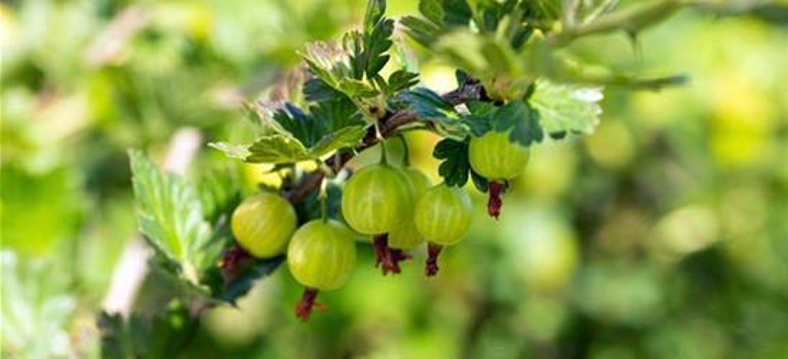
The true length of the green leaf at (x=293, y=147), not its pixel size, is 1.4 inches.
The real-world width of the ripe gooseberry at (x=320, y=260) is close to 0.7 inches.
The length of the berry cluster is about 2.9 inches.
